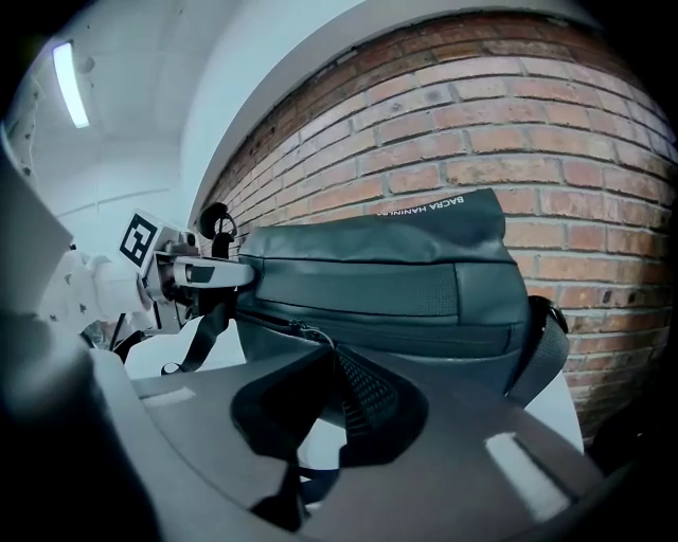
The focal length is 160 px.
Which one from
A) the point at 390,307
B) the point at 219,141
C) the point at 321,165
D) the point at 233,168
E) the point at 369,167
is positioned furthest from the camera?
the point at 233,168

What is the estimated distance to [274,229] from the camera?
0.204 m

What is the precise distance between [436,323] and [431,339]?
13mm

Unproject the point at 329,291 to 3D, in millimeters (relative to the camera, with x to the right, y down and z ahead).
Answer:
(-7, 21, 140)

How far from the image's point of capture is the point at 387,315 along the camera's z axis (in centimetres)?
11.9

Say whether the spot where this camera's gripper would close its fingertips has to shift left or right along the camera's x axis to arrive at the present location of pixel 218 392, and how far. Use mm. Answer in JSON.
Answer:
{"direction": "left", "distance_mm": 38}

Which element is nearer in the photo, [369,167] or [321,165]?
[369,167]

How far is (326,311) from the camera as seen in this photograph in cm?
13.5

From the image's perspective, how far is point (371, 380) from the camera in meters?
0.071

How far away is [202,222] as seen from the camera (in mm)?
550

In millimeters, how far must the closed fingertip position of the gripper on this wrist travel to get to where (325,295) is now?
44

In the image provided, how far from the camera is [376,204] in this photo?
1.146ft

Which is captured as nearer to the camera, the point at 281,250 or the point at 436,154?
the point at 281,250

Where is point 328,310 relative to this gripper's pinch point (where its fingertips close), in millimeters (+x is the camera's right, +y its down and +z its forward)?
(0, -17, 28)

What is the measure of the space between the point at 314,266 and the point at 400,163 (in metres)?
0.301

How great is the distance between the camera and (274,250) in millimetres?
184

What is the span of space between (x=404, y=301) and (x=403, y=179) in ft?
0.979

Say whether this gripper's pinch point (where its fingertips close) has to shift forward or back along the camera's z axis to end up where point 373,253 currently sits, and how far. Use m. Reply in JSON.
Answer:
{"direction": "forward", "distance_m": 0.019}

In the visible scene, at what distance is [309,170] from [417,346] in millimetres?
504

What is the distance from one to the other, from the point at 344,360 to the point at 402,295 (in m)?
0.057

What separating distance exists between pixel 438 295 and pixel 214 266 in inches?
8.41

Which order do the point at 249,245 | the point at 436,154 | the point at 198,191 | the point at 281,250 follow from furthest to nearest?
1. the point at 198,191
2. the point at 436,154
3. the point at 249,245
4. the point at 281,250

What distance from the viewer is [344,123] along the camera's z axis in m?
0.326

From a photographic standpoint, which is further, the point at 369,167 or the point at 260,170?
the point at 260,170

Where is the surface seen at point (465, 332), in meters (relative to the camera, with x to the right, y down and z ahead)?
(0.092, 0.046, 0.092)

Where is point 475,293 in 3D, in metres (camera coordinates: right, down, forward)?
(0.085, 0.016, 0.080)

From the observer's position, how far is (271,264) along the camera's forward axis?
0.182 m
